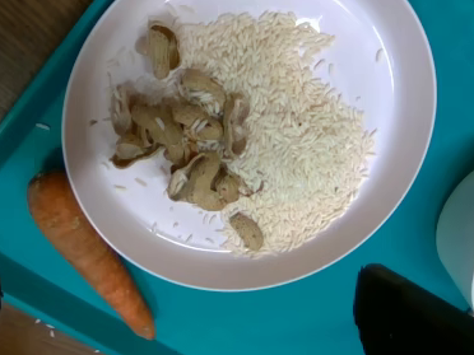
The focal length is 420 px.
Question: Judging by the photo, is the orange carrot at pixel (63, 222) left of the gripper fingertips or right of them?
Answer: left

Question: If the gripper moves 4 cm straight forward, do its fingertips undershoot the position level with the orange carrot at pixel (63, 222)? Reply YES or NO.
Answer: YES

